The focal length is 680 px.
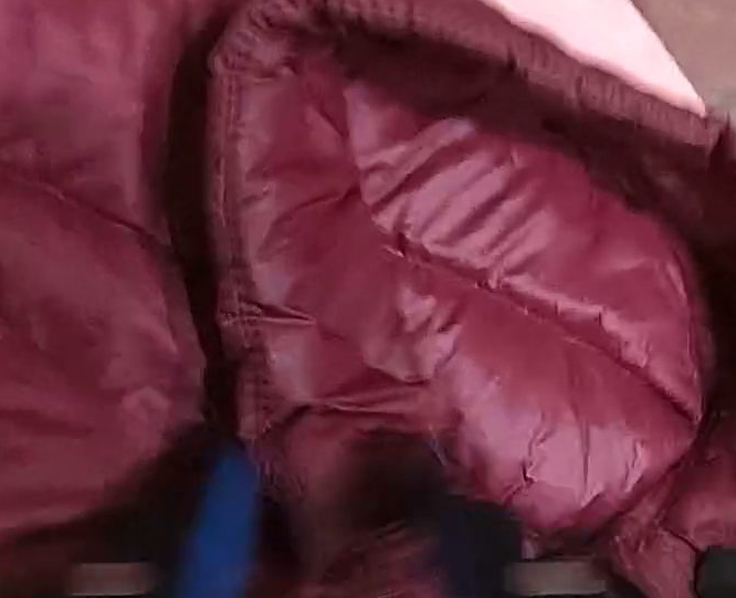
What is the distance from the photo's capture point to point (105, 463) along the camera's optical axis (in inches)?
4.22

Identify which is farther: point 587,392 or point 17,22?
point 587,392

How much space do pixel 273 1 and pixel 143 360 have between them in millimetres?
66

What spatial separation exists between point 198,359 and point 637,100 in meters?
0.114

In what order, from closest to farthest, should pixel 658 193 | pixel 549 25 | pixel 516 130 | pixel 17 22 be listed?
pixel 17 22, pixel 516 130, pixel 658 193, pixel 549 25

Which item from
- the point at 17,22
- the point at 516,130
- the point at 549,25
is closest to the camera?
the point at 17,22

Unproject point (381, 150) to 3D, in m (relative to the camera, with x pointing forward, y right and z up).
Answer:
(0.153, 0.003, 0.034)

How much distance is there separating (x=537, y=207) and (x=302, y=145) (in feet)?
0.255

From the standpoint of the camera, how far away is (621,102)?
0.146m

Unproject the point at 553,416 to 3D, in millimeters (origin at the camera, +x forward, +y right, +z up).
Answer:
(171, 48, -30)

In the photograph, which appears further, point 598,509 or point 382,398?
point 598,509

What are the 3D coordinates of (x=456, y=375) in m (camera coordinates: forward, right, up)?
(0.157, 0.021, -0.018)

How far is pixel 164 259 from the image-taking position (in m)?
0.120

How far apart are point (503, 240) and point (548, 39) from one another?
2.11 inches

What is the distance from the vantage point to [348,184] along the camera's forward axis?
0.429ft

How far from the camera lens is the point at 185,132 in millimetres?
123

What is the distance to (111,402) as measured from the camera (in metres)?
0.111

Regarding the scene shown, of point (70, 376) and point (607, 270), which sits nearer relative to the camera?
point (70, 376)

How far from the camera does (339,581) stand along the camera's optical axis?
110 millimetres

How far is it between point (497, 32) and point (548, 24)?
108mm

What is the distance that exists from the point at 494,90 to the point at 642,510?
12.9cm

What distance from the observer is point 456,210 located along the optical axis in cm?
16.4

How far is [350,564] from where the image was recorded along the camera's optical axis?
0.361ft
